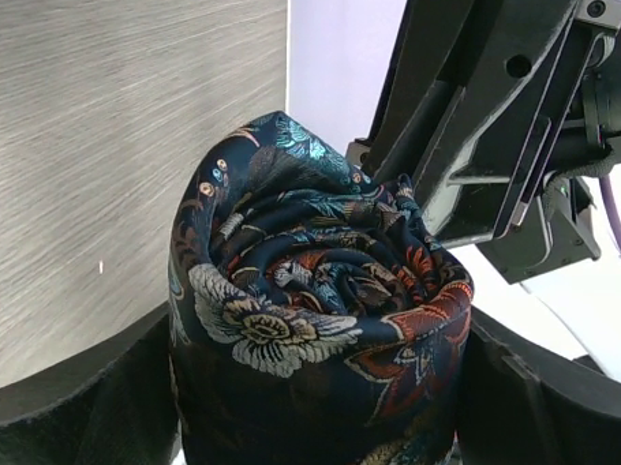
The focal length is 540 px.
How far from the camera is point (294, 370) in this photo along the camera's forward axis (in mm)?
84

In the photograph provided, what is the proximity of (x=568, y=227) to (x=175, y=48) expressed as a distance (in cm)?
29.6

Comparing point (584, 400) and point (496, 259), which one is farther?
point (496, 259)

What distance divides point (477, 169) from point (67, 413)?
0.547 ft

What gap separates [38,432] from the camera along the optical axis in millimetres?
62

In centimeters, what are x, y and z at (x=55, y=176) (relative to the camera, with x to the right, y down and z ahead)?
(-14.2, -3.1, 30.3)

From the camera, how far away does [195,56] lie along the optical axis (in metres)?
0.43

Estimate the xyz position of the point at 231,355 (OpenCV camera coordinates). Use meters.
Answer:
(-0.013, 0.020, 0.087)

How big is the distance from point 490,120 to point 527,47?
0.03 meters

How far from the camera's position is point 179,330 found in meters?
0.10

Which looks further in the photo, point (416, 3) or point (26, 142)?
point (26, 142)

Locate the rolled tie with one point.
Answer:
(317, 353)

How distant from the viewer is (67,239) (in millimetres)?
323

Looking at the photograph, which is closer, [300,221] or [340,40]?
[300,221]

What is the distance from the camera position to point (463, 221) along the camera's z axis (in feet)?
0.67

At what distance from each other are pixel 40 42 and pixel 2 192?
3.10 inches

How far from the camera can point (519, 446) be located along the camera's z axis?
8.2 centimetres

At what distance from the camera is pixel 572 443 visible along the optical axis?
2.55 inches
